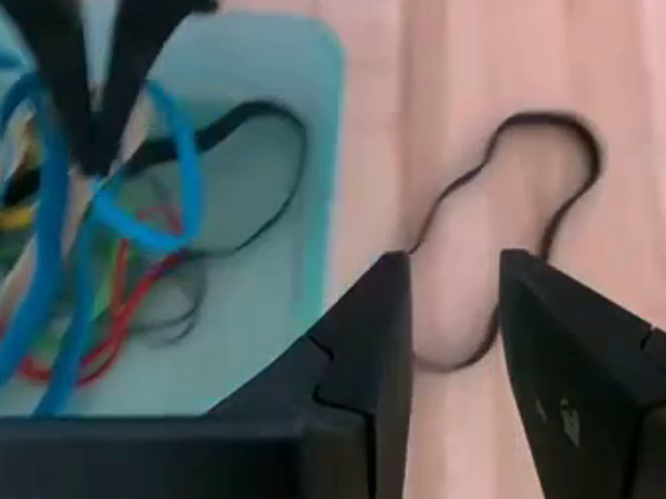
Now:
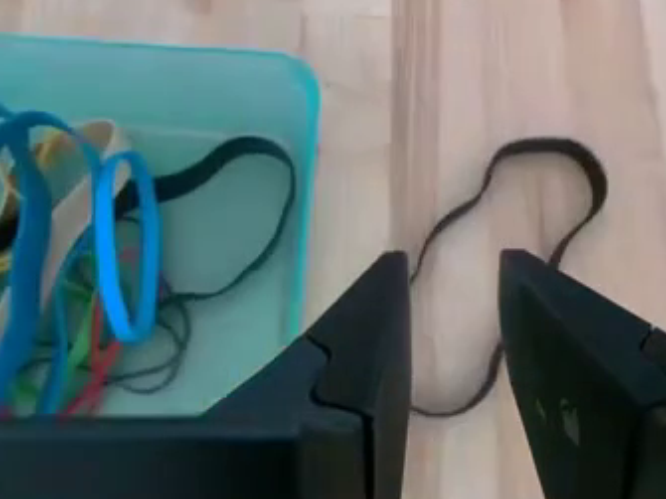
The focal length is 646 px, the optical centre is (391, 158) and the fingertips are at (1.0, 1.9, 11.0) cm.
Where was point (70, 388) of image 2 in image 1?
[92, 340]
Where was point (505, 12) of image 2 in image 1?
out of view
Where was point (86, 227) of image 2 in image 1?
[105, 184]
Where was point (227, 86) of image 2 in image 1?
[252, 49]
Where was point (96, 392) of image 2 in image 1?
[117, 344]
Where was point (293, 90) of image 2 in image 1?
[314, 56]
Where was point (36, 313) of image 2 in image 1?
[59, 266]
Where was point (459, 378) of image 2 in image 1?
[461, 334]
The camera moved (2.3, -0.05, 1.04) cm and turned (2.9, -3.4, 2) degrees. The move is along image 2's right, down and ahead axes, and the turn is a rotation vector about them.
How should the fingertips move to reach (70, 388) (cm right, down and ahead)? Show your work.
Same point in image 1: (92, 340)
Lens distortion: small
Corrected for the turn = (92, 340) rotated by (-2.9, 3.4, -2) degrees = (140, 380)
Disparity in x = 140 − 70 = 70 px
Pixels from centre = 140 − 391 = -251 px
Depth = (focal length × move right − pixels from centre × move ahead) / disparity = (646 × 2.3 − (-251) × 1.04) / 70 = (1485.8 − (-261.04)) / 70 = 1746.84 / 70 = 25.0 cm
Right of the camera = (x − centre x) × depth / focal length = (70 − 391) × 25.0 / 646 = -12.4 cm
Down from the camera = (y − centre y) × depth / focal length = (388 − 158) × 25.0 / 646 = 8.9 cm
Offset = (right, down, depth) − fingertips = (-12.4, 8.9, 25.0) − (1.0, 1.9, 11.0) = (-13.4, 7.0, 14.0) cm
Between the fingers? no
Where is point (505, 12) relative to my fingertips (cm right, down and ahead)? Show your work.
Same point in image 1: out of view, so can't triangulate
Depth ≈ 34.9 cm
Right of the camera = (x − centre x) × depth / focal length = (505 − 391) × 34.9 / 646 = 6.2 cm
Down from the camera = (y − centre y) × depth / focal length = (12 − 158) × 34.9 / 646 = -7.9 cm
Offset = (right, down, depth) − fingertips = (6.2, -7.9, 34.9) − (1.0, 1.9, 11.0) = (5.2, -9.8, 23.9) cm
Between the fingers? no
